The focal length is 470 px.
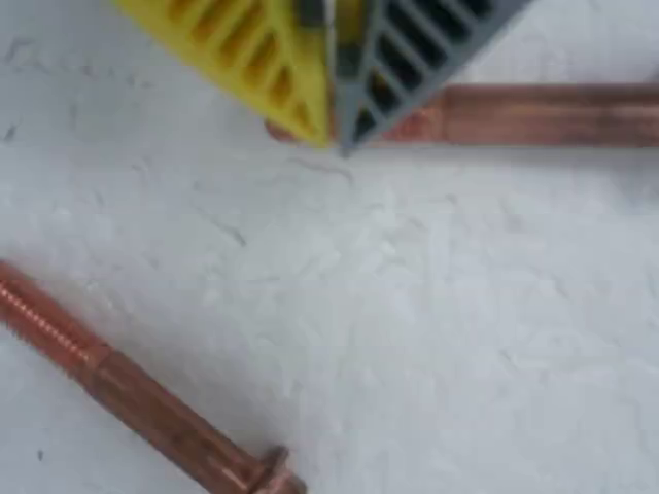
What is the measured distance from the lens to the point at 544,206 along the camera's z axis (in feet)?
0.460

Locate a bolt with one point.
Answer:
[546,114]

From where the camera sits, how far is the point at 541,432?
0.462 ft

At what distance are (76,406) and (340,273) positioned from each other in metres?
0.094

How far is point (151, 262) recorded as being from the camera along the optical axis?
0.151 m

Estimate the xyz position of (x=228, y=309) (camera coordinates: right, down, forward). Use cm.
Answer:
(-2.9, 2.2, 14.9)

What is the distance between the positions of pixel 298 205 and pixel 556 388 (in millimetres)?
95

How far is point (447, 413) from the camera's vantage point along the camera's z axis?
0.471ft

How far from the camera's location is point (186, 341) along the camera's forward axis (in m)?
0.150

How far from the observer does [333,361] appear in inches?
5.77

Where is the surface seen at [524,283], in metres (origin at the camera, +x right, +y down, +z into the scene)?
(0.062, 0.013, 0.141)

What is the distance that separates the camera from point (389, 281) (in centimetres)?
14.5

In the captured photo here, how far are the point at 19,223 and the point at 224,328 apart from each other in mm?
77

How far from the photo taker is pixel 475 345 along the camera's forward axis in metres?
0.143

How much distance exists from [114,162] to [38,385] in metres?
0.076
